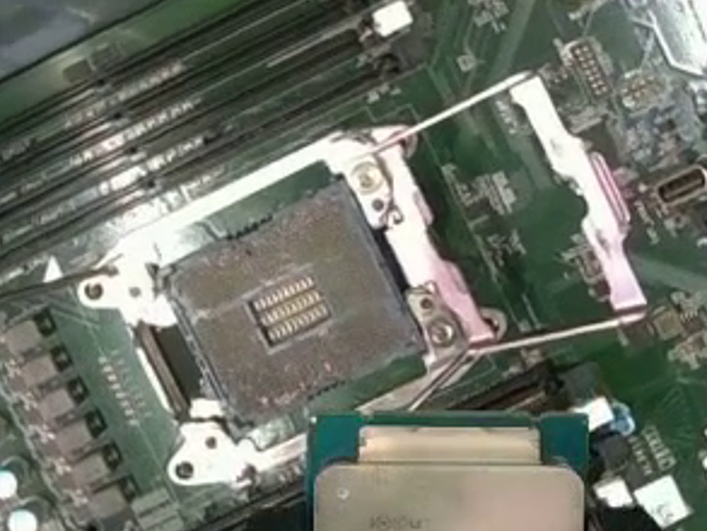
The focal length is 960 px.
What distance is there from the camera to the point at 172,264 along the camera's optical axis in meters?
0.267

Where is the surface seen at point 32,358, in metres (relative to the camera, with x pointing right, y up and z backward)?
(-0.089, -0.025, -0.273)

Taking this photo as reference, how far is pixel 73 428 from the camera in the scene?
270 mm

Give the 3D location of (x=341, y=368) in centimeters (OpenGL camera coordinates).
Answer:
(-0.3, -2.8, -26.7)

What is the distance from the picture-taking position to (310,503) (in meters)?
0.149

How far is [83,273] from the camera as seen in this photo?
26.8 centimetres

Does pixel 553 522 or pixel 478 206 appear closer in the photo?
pixel 553 522

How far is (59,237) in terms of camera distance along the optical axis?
269mm

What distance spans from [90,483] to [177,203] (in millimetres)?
82

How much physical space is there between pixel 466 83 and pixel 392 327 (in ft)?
0.229

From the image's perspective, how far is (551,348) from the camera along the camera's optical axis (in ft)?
0.873

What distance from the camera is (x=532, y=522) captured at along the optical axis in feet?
0.487

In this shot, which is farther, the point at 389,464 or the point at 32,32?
the point at 32,32

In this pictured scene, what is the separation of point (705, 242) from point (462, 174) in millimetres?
70

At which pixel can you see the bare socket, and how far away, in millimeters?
(276, 312), 267 millimeters

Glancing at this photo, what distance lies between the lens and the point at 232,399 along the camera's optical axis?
0.271 meters

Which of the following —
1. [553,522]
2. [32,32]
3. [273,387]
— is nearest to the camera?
[553,522]
